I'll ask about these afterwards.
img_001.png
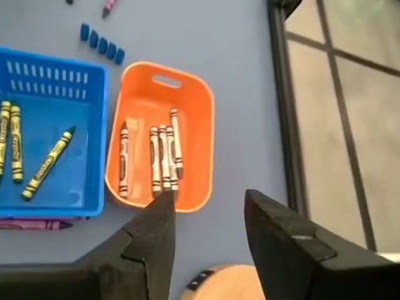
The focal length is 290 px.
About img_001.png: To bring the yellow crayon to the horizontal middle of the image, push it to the right.
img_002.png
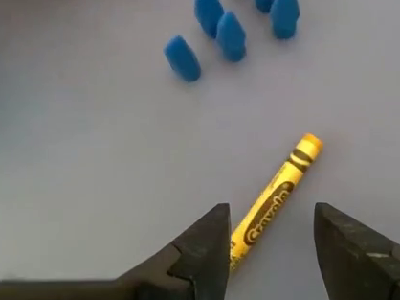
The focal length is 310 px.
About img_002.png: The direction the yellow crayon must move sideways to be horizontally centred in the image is left.
